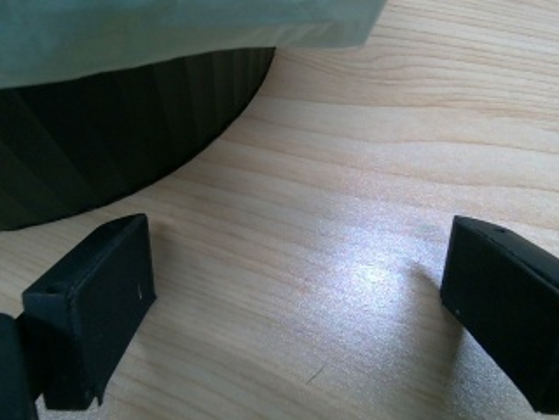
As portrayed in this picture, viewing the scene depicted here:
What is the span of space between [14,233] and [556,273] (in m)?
0.129

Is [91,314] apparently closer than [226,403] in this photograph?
Yes

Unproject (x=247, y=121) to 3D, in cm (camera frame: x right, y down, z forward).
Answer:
(-1.1, -3.0, 12.8)

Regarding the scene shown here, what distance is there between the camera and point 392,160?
0.123 metres

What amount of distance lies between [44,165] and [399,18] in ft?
0.474

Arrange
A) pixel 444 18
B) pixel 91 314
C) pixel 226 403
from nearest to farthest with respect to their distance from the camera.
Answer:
pixel 91 314, pixel 226 403, pixel 444 18

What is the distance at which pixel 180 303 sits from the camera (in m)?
0.097

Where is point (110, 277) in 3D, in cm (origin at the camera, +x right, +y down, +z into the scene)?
(-3.1, 1.2, 6.8)

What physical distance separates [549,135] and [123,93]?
0.135 m

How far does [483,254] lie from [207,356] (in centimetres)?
6.6

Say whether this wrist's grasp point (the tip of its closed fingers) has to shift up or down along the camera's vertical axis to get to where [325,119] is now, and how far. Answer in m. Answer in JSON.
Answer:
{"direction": "up", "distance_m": 0.039}

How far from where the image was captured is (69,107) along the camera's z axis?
0.076 metres

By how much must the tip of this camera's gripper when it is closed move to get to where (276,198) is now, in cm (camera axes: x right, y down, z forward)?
(-0.5, -1.2, 0.1)

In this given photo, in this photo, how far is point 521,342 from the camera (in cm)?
6.9

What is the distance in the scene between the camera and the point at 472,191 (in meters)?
0.118

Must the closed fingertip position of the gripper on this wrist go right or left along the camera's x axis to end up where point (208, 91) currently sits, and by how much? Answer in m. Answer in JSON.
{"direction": "left", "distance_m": 0.024}

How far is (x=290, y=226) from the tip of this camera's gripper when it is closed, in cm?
0.5

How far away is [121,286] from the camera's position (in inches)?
2.84

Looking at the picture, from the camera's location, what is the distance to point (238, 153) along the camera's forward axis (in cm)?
12.1

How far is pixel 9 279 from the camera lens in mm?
98

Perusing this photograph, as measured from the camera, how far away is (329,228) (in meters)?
0.110

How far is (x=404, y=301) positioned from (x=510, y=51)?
11.5cm

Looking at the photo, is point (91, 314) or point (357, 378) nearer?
point (91, 314)

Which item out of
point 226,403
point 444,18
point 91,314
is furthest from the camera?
point 444,18

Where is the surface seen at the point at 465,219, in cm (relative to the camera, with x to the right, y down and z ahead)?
(4.2, 0.2, 8.7)

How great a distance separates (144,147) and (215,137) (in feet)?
0.093

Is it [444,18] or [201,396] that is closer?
[201,396]
